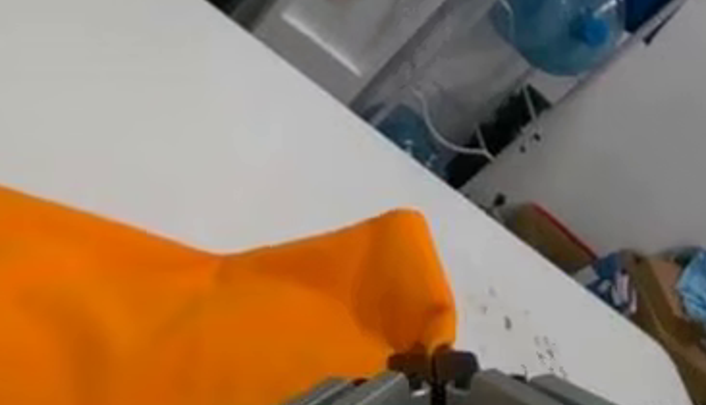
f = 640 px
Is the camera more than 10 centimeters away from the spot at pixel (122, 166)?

Yep

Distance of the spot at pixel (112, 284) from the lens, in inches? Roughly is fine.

About 11 inches.

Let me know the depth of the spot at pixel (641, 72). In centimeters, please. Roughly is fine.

193 centimeters from the camera.

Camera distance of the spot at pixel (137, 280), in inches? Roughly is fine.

Approximately 12 inches.

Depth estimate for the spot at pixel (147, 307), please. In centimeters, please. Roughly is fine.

Maybe 30 centimeters.

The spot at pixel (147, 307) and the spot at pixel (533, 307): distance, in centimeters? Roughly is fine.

Approximately 39 centimeters.

